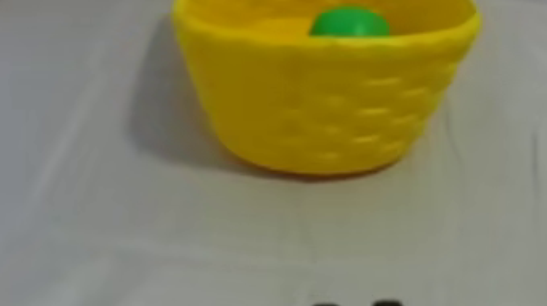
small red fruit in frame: Nope.
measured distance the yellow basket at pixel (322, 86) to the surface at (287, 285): 12.1 centimeters.
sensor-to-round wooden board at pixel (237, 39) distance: No round wooden board in this image.
